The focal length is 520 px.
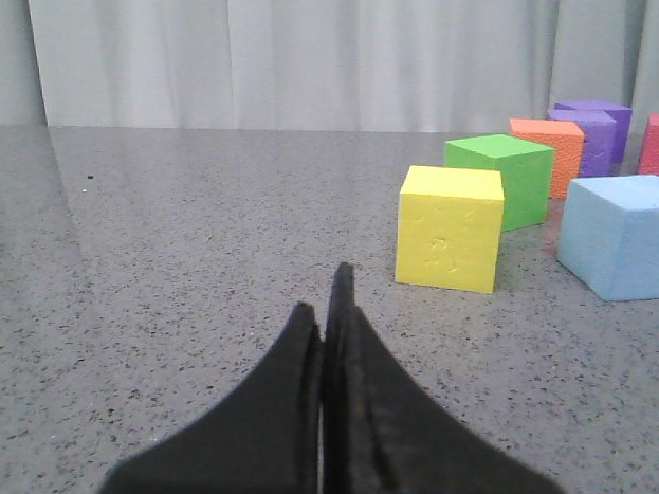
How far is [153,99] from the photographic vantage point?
76.6cm

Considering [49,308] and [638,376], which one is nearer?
[638,376]

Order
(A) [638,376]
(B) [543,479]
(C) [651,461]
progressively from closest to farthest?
(B) [543,479]
(C) [651,461]
(A) [638,376]

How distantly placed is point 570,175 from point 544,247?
0.393ft

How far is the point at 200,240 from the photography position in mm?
399

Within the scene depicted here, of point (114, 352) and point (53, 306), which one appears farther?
point (53, 306)

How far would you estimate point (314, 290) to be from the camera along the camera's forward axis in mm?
326

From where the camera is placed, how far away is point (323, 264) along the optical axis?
0.358 meters

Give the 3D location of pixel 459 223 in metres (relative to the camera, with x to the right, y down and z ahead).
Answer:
(0.077, -0.014, 0.306)

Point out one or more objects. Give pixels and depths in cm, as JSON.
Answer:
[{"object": "yellow cube", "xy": [449, 227], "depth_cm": 30.9}]

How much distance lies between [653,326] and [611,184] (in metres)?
0.092

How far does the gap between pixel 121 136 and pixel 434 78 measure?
447mm

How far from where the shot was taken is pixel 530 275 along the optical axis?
0.343 meters

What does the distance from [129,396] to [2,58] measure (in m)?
0.736

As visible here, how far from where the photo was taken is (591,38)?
0.660m

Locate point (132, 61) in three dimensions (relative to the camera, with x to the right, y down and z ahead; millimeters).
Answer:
(-284, -267, 745)

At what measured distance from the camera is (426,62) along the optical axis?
0.707 meters

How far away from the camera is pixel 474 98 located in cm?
72.1
